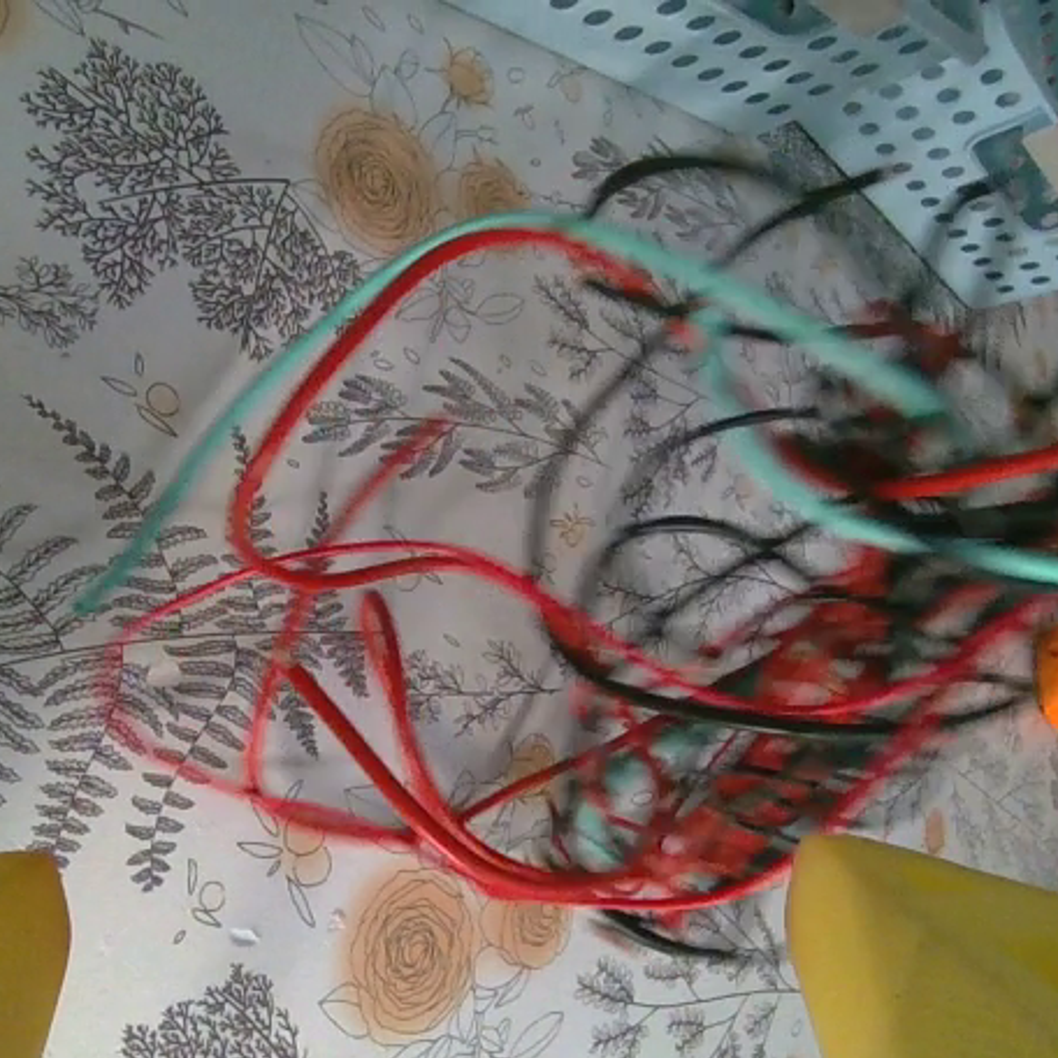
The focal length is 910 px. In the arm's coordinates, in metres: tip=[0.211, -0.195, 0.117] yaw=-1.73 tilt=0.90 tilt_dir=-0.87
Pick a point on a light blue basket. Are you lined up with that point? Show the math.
Light blue basket: at (743, 63)
Spot straight below the gripper: (82, 820)
Error right in the image: about 0.188 m
Error up in the image: about 0.231 m
Image right, in the arm's axes = (cos(yaw), sin(yaw)) = (cos(-1.73), sin(-1.73)) = (-0.159, -0.987)
Image up, in the arm's axes = (-sin(yaw), cos(yaw)) = (0.987, -0.159)
Move = error right * image right + error up * image up = 0.188 * (-0.159, -0.987) + 0.231 * (0.987, -0.159) = (0.198, -0.222) m
Target = tip + move = (0.211, -0.195) + (0.198, -0.222) = (0.409, -0.417) m
Distance to move = sqrt(0.198^2 + (-0.222)^2) = 0.297 m
Lined up (within 0.02 m)? 0.297 >= 0.02, so no
